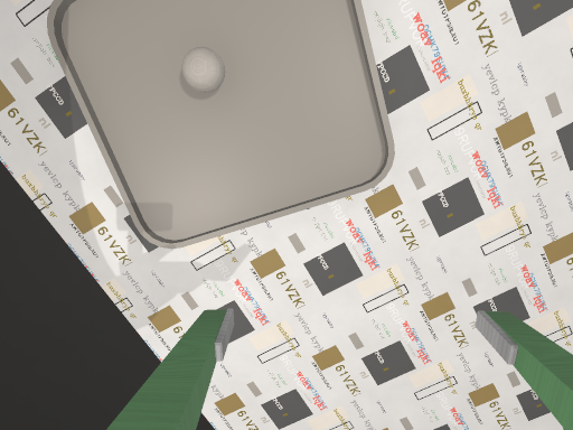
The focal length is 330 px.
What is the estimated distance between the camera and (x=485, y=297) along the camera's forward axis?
1.390 feet

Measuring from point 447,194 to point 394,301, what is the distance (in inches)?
5.97

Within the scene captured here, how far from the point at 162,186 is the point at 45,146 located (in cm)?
14.2

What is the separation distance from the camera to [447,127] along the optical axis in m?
0.37

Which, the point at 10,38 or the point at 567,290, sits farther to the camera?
the point at 567,290

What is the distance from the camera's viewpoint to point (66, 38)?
13.70 inches

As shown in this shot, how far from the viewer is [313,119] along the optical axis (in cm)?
36.6

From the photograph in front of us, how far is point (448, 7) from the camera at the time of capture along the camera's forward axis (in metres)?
0.34

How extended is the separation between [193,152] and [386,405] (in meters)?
0.44

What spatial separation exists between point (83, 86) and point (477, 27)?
0.43m

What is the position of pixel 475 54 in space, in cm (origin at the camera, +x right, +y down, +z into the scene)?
(20.0, -17.1, 34.8)

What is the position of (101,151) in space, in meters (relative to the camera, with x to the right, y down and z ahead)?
(-0.208, -0.071, 0.368)

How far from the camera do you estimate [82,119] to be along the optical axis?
373mm

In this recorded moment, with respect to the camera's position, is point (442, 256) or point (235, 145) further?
point (442, 256)

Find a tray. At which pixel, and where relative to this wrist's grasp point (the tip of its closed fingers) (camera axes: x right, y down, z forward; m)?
(235, 137), offset (-0.079, -0.121, 0.268)

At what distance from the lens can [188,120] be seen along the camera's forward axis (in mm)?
368

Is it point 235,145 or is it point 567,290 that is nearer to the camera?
point 235,145

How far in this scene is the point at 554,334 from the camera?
1.432ft
